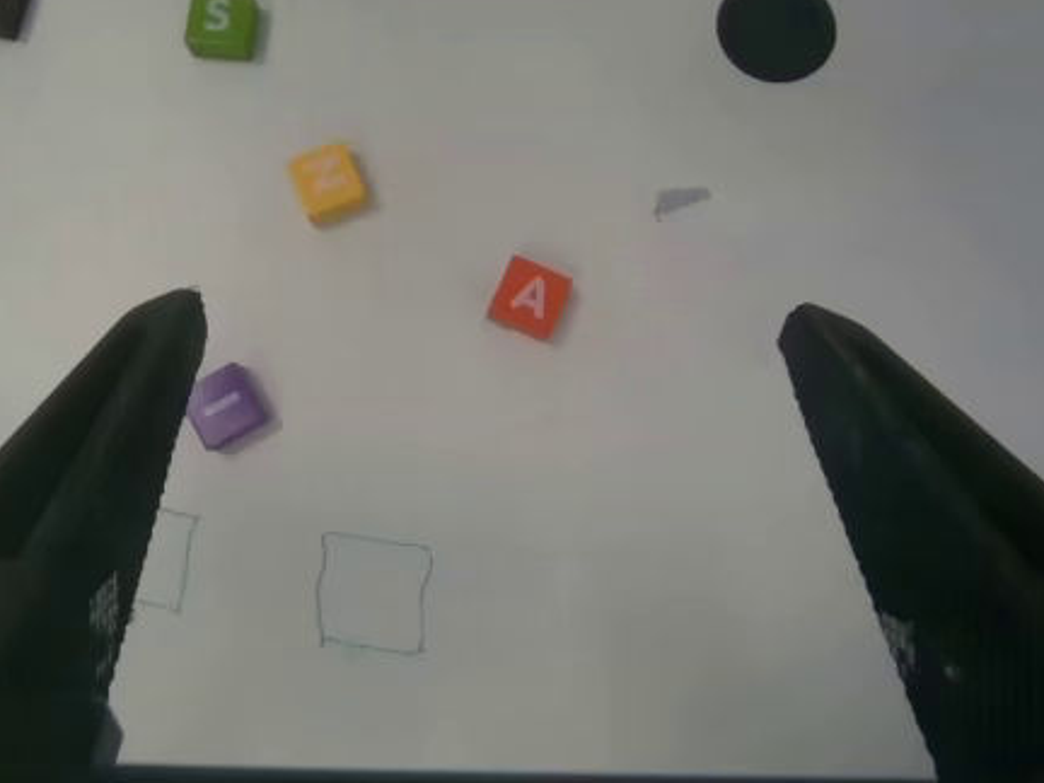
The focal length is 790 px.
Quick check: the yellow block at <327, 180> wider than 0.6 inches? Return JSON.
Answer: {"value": true}
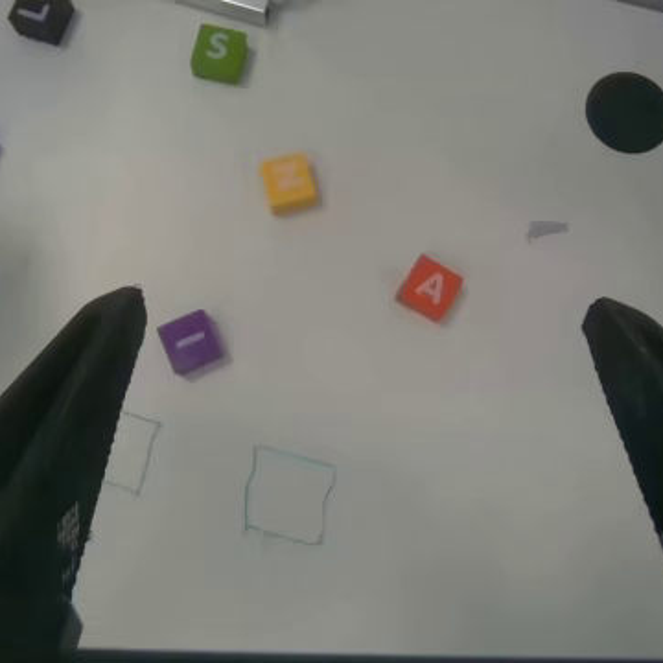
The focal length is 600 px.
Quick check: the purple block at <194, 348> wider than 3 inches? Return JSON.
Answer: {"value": false}
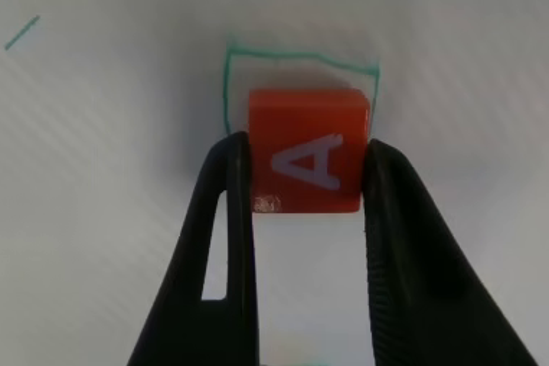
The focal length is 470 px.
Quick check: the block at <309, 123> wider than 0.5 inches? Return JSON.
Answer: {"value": true}
